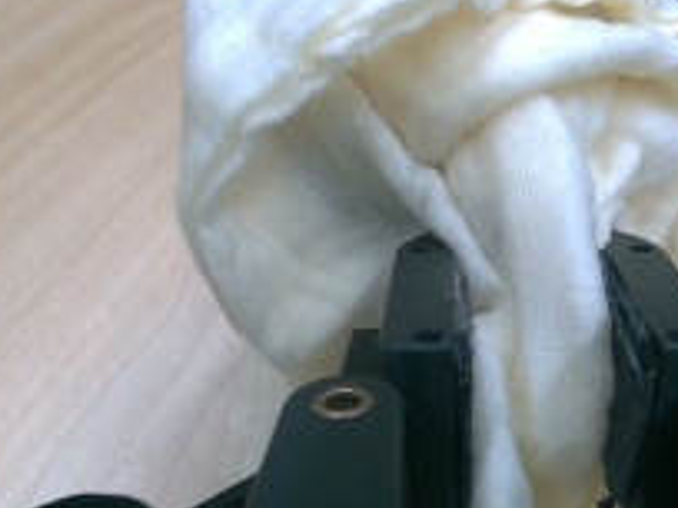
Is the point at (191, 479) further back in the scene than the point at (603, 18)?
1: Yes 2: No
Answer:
1: Yes
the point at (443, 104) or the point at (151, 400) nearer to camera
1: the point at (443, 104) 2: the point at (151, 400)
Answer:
1: the point at (443, 104)
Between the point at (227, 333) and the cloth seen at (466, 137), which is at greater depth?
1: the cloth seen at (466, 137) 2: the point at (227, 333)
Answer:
2: the point at (227, 333)
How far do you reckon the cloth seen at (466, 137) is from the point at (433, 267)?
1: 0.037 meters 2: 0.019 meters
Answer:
2: 0.019 meters
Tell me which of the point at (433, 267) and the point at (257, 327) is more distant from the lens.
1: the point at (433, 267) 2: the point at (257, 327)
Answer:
2: the point at (257, 327)
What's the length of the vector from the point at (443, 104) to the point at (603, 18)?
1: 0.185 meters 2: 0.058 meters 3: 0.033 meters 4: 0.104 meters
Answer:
3: 0.033 meters
